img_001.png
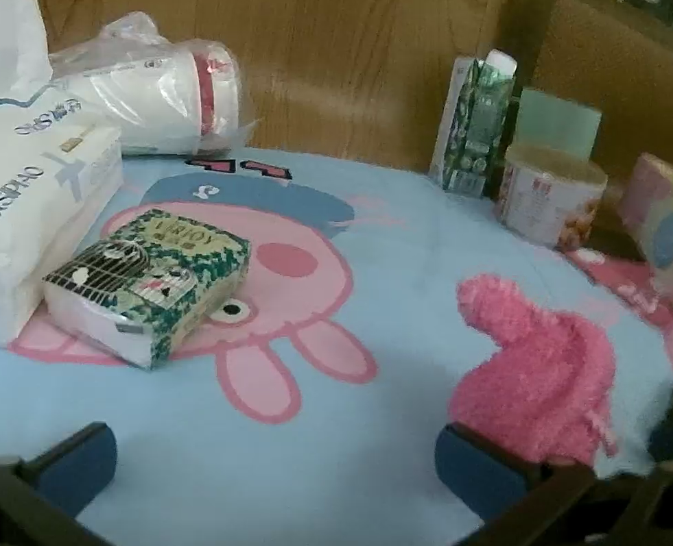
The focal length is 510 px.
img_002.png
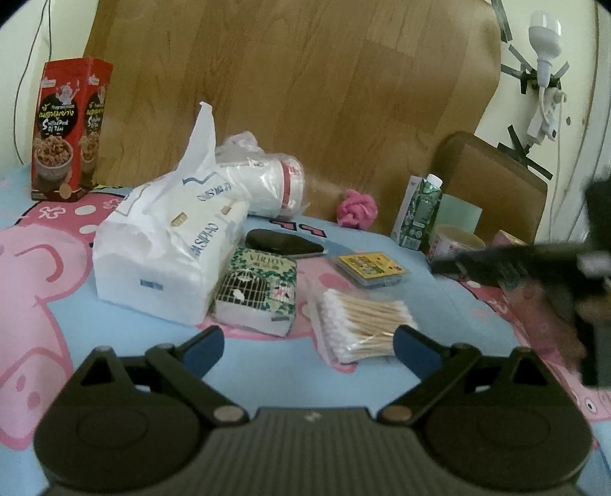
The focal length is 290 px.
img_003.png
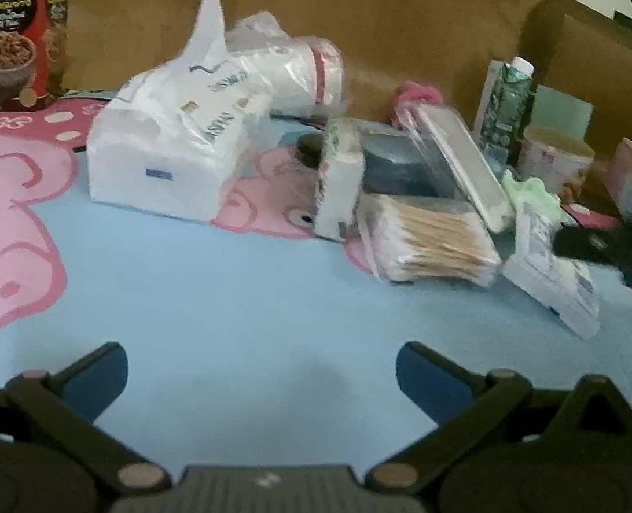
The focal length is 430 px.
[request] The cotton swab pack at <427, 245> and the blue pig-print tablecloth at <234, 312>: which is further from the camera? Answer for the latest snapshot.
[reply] The cotton swab pack
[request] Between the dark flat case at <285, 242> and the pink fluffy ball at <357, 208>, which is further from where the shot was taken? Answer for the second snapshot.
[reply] The pink fluffy ball
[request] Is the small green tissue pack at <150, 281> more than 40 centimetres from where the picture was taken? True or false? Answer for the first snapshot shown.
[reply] False
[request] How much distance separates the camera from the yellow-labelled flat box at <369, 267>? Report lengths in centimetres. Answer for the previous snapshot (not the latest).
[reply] 30.1 centimetres
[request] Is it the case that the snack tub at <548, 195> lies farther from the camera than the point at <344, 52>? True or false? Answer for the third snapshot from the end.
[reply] False
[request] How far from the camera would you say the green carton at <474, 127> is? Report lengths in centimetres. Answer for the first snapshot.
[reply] 41.7 centimetres
